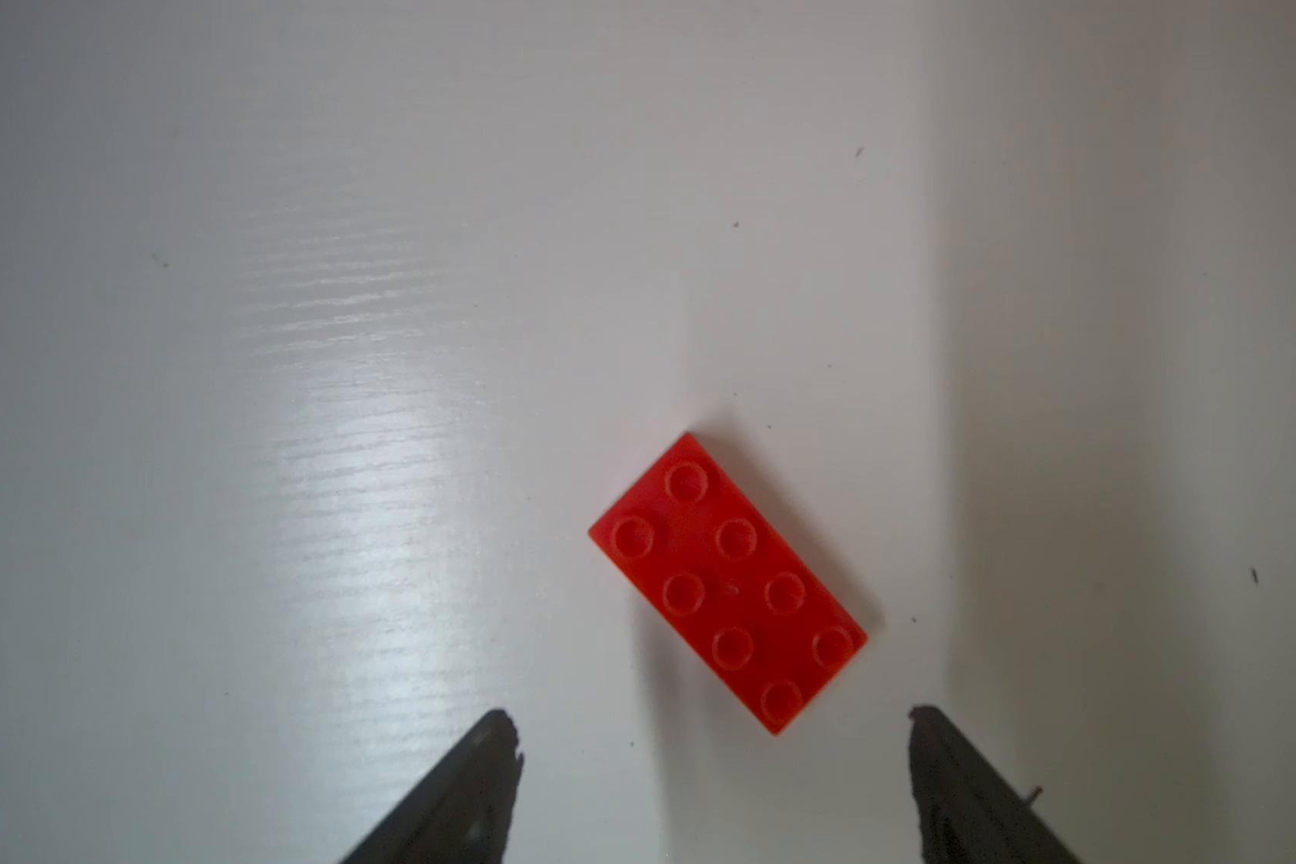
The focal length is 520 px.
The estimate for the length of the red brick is 6.3cm.
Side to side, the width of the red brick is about 3.1cm.
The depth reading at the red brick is 11.8cm.
